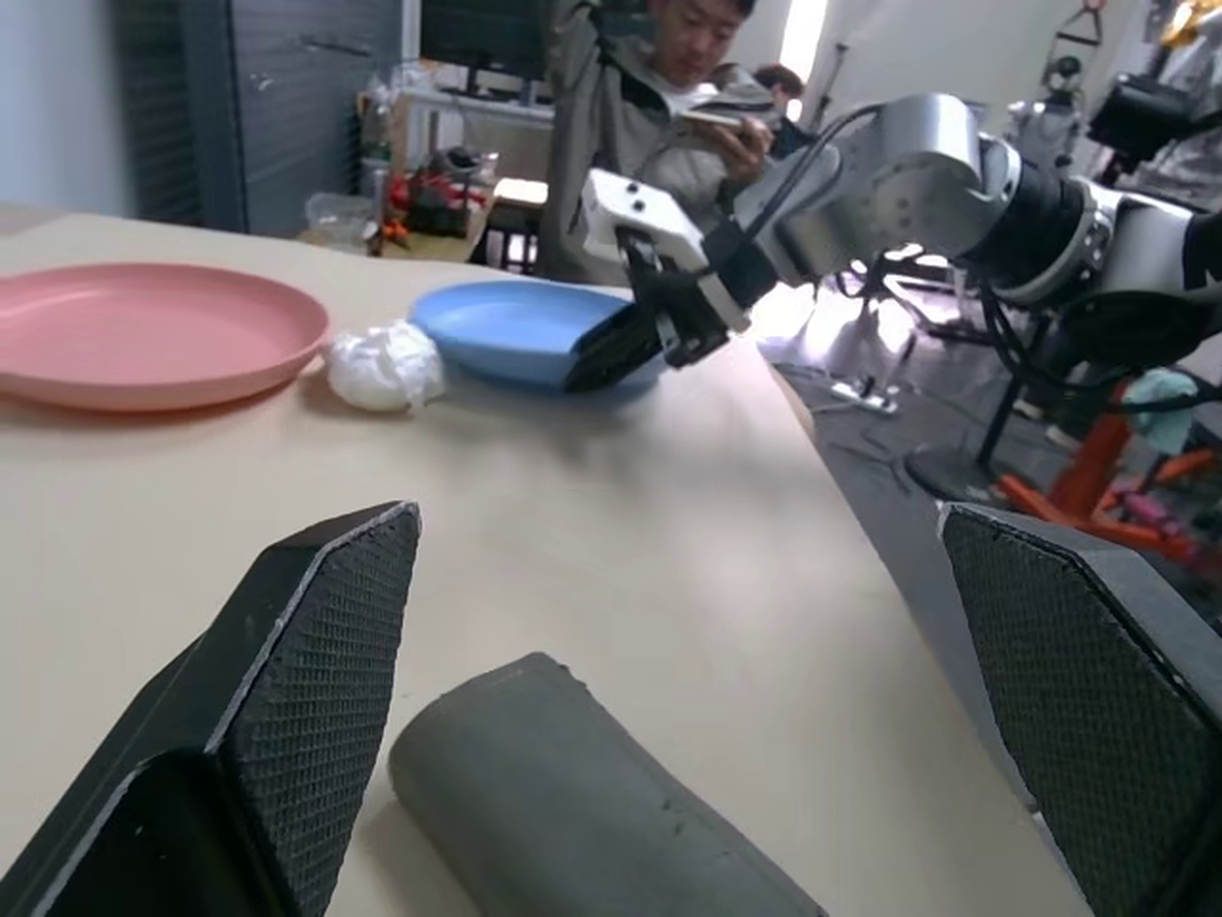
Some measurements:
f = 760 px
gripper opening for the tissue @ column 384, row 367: 62mm.
